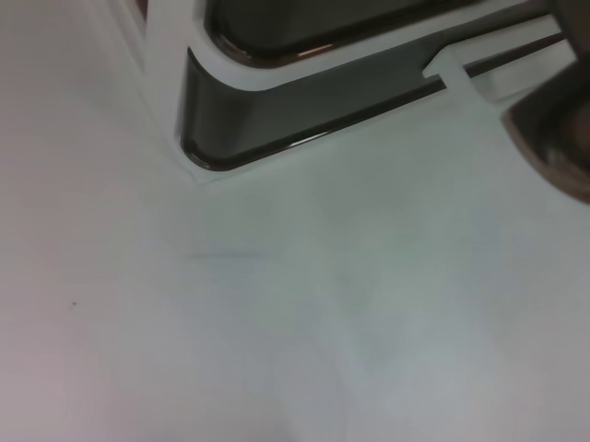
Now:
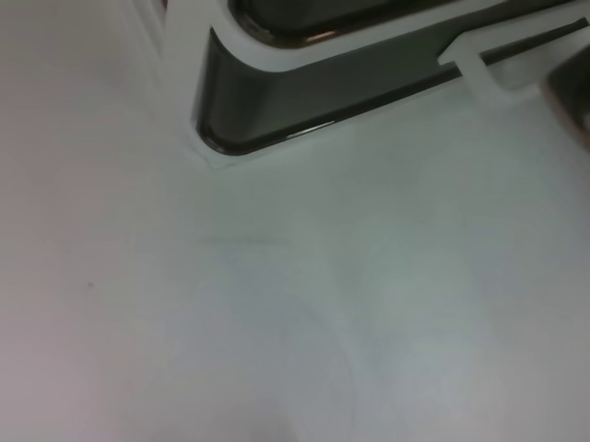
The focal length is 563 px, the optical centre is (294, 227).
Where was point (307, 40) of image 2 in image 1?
[286, 59]
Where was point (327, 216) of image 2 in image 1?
[315, 230]
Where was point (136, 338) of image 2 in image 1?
[123, 357]
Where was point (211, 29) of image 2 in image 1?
[189, 49]
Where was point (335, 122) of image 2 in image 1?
[321, 135]
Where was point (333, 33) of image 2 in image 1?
[312, 52]
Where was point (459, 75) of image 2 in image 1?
[444, 87]
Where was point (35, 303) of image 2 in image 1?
[19, 323]
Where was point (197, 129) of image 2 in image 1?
[181, 145]
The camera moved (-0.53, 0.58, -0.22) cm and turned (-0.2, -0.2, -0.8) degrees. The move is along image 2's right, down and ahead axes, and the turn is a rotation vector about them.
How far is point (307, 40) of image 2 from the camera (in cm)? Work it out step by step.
In image 1: (286, 59)
Lens distortion: small
Corrected for the turn = (286, 59) rotated by (0.2, 0.2, 0.8) degrees = (290, 57)
Disparity in x = 290 − 307 = -17 px
Pixels from centre = 290 − 294 = -4 px
Depth = (focal length × move right − pixels from centre × move ahead) ÷ disparity = (563 × (-0.53) − (-4) × (-0.22)) ÷ (-17) = (-298.39 − 0.88) ÷ (-17) = -299.27 ÷ (-17) = 17.6 cm
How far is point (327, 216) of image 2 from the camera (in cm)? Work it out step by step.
In image 1: (315, 230)
Lens distortion: small
Corrected for the turn = (315, 230) rotated by (0.2, 0.2, 0.8) degrees = (317, 228)
Disparity in y = 228 − 216 = 12 px
Pixels from centre = 228 − 227 = 1 px
Depth = (focal length × move down − pixels from centre × move ahead) ÷ disparity = (563 × 0.58 − 1 × (-0.22)) ÷ 12 = (326.54 − (-0.22)) ÷ 12 = 326.76 ÷ 12 = 27.2 cm
